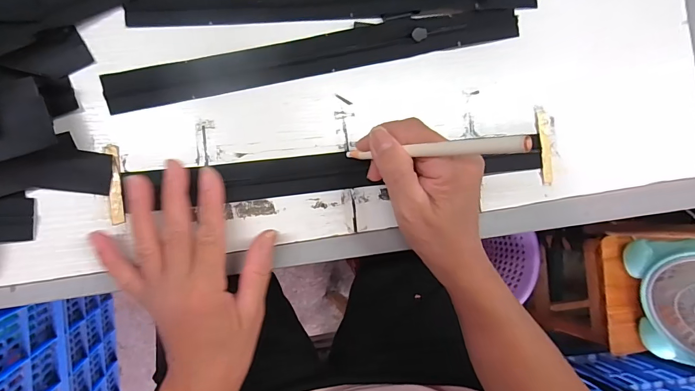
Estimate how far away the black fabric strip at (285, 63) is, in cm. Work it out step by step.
Endpoints: (103, 97), (517, 17)
Real span ≈ 34.7 cm
Span in pixels = √((517 - 103)² + (97 - 17)²) = 422 px
Focal length ≈ 370 px
Distance = focal length · real span / span in pixels = 370 · 34.7 / 422 = 30.4 cm
